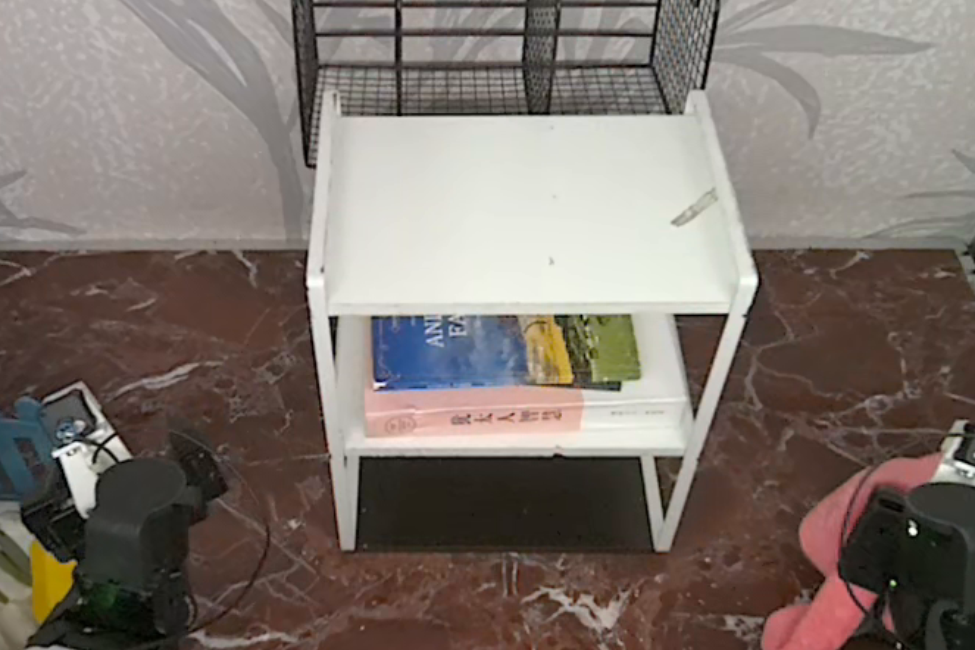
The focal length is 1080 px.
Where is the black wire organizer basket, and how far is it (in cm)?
(586, 3), 105.3 cm
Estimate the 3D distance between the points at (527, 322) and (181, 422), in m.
0.41
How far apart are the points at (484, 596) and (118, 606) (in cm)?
37.5
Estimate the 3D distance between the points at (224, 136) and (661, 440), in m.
0.59
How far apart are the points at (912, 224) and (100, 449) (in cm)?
97.2
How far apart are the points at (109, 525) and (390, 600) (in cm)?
35.9
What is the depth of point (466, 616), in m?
0.95
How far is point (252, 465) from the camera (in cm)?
106.2
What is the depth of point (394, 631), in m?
0.94
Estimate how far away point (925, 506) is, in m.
0.66
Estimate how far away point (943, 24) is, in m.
1.07
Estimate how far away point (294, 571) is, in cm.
98.0
